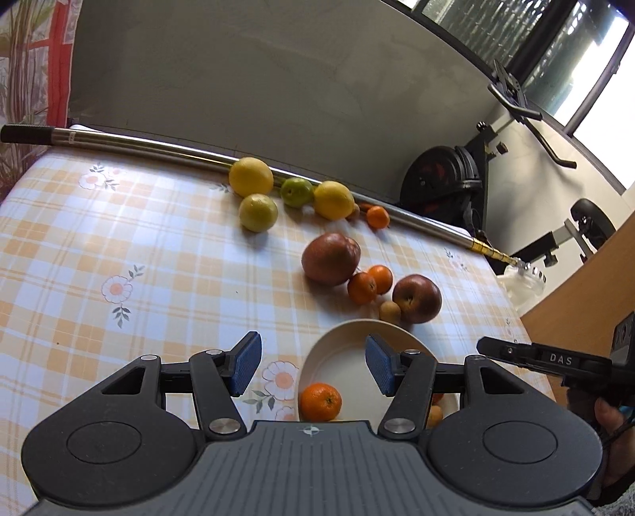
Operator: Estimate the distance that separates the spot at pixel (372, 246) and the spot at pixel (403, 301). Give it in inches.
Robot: Straight line: 5.0 in.
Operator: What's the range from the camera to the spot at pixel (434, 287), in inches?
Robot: 13.9 in, roughly.
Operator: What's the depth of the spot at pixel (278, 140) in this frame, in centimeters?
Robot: Roughly 139.6 cm.
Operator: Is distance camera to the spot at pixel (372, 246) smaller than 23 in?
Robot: yes
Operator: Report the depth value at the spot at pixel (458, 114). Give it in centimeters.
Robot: Maybe 134.2 cm.
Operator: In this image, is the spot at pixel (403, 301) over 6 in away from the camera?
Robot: yes
